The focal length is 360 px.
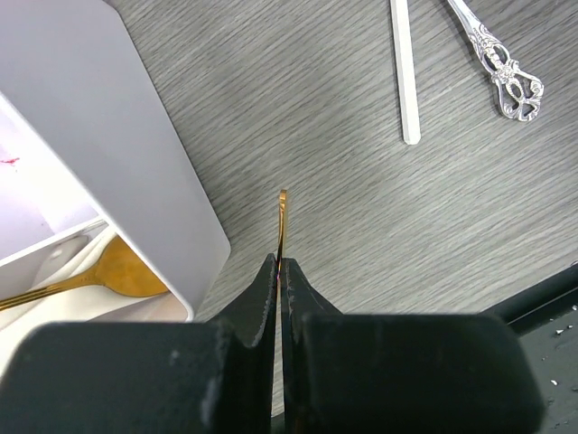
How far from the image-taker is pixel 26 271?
0.153 meters

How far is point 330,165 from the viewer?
0.597 ft

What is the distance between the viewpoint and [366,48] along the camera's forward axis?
0.168 metres

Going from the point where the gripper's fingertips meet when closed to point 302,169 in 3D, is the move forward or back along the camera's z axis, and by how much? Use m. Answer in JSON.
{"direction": "forward", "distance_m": 0.034}

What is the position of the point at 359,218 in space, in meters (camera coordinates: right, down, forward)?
(0.037, 0.000, 0.187)

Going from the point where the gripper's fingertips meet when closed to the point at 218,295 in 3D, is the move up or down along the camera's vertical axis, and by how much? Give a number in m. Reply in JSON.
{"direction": "down", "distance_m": 0.025}

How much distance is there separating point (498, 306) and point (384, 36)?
0.155m

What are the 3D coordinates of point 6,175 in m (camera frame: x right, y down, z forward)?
(-0.156, -0.024, 0.193)

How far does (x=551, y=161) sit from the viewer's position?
17.5 centimetres

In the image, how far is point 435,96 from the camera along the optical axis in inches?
6.73

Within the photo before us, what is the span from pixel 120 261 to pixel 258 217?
0.232 feet

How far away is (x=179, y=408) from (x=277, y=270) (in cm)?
9.7

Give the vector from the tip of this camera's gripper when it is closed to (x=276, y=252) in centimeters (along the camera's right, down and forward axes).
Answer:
(-0.4, 0.0, 4.2)

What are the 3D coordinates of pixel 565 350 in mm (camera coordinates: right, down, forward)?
(155, 74, 197)

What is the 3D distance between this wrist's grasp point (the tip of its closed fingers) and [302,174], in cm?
5.5

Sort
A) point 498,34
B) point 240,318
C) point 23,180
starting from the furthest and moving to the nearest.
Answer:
1. point 23,180
2. point 498,34
3. point 240,318

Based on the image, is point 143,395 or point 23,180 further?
point 23,180

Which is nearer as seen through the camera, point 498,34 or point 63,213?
point 498,34

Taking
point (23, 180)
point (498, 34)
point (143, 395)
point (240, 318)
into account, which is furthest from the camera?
point (23, 180)

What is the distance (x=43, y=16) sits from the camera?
0.356 feet

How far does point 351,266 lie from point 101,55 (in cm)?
15.1

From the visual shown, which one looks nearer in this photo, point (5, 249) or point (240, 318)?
point (240, 318)

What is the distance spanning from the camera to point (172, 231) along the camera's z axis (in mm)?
133

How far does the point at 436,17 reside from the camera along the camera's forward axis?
0.163 metres

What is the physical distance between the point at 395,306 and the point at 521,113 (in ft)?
0.383

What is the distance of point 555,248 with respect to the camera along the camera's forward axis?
185 mm

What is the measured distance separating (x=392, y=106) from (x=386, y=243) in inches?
2.77
